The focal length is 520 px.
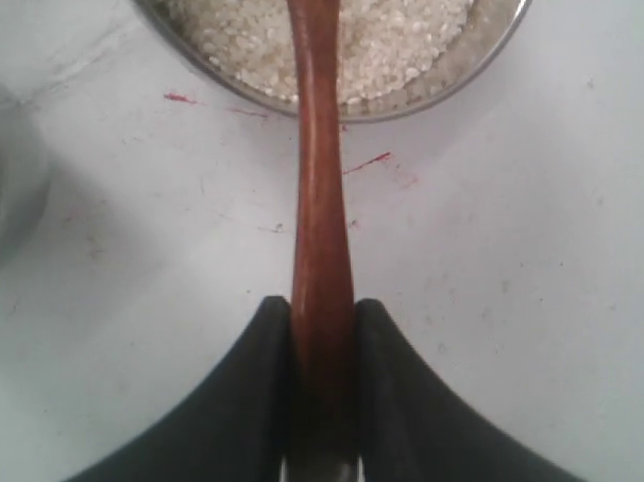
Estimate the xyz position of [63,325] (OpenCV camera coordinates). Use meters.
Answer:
(-0.101, 0.033, 0.209)

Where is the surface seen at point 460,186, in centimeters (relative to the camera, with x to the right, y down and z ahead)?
(7.0, -2.8, 26.4)

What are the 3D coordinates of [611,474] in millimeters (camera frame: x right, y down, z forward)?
(175, 141, 325)

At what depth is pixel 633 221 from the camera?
0.31m

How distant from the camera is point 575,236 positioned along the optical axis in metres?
0.29

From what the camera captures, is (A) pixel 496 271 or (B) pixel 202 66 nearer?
(B) pixel 202 66

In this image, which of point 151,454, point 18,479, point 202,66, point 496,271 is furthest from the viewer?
point 496,271

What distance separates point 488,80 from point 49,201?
20.8 cm

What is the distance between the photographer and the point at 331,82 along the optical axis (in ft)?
0.35

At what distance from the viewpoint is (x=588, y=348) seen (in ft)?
1.00

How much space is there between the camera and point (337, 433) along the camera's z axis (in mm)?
102

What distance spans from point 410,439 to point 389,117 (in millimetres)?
113

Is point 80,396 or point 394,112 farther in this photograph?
point 80,396

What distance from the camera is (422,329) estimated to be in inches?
10.52

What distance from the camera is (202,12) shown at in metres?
0.15

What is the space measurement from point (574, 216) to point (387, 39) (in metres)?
0.18

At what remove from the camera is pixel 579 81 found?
0.923 feet

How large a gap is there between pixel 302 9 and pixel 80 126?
0.12 meters

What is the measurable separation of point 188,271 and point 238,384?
146 millimetres

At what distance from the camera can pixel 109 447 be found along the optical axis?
222 millimetres

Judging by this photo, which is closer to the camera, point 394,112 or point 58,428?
point 394,112

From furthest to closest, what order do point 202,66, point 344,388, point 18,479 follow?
point 18,479
point 202,66
point 344,388

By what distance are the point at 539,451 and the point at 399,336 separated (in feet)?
0.82
